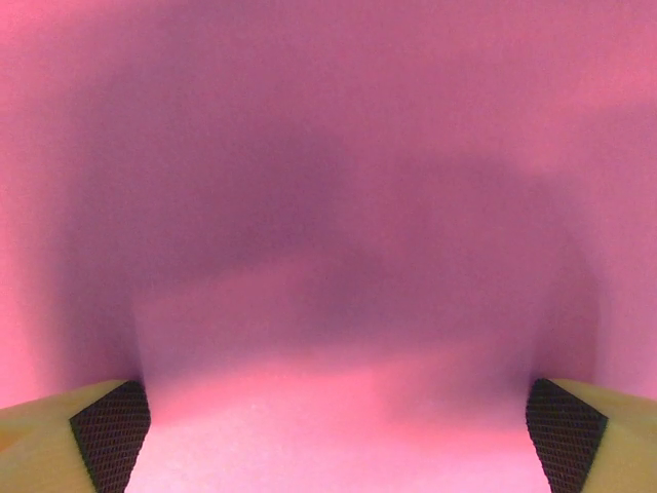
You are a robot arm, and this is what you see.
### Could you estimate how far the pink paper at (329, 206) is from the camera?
8.5 cm.

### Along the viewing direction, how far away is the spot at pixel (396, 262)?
8.7 cm.

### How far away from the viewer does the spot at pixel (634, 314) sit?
9.0 cm.

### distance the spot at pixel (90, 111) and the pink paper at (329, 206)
5.2 cm.

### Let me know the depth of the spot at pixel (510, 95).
7.9 cm.

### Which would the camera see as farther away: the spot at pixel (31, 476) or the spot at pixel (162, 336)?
The spot at pixel (162, 336).

